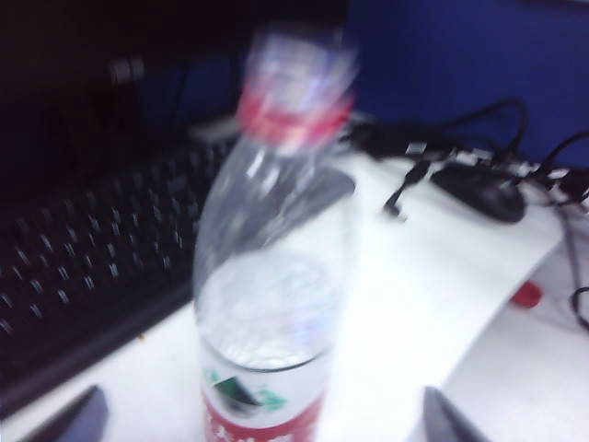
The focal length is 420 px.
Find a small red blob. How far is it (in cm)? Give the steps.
Location: (526, 295)
Edges: (520, 307), (537, 285)
Span in the image = sqrt((537 - 520)^2 + (307 - 285)^2) = 28 px
Physical span: about 3.2 cm
Distance from the camera = focal length * physical span / span in the image = 420 * 3.2 / 28 = 48.0 cm
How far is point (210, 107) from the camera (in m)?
0.640
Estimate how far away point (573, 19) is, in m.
0.513
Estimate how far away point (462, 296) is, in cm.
36.5
